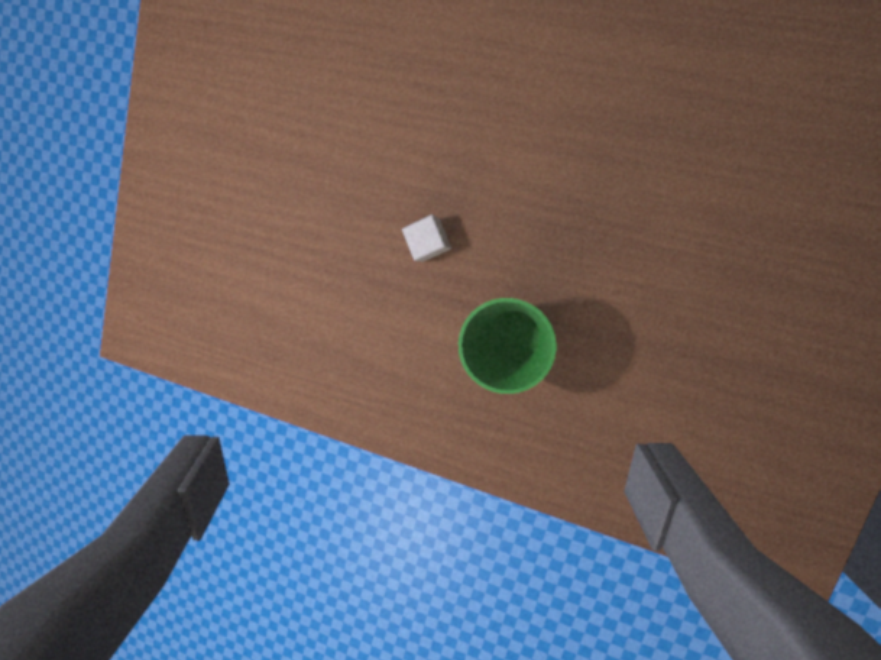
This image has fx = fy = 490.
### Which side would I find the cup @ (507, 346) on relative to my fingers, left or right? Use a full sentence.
Aligning the TCP with the cup @ (507, 346) requires a shift to the right.

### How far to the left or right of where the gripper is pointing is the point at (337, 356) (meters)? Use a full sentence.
To be in line with the point at (337, 356), the fingertips should slide 0.096 meters left.

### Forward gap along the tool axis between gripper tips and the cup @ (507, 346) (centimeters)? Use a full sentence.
Moving straight along its axis, the tool tip reaches the level of the cup @ (507, 346) after 33.2 centimeters.

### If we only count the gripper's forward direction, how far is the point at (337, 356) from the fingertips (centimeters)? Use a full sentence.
For the fingertips to be even with the point at (337, 356), the arm must advance 37.1 centimeters.

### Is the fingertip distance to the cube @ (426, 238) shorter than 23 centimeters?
No.

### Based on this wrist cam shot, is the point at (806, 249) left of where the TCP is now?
No.

